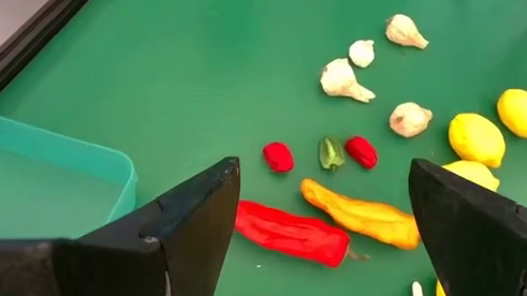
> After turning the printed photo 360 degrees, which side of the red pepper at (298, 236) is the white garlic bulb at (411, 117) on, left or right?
Right.
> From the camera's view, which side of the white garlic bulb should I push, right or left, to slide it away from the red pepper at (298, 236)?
Left.
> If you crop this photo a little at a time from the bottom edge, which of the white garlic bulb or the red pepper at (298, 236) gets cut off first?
The red pepper.
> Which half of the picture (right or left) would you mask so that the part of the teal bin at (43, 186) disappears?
Left.
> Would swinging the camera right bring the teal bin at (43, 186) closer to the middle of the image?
No.
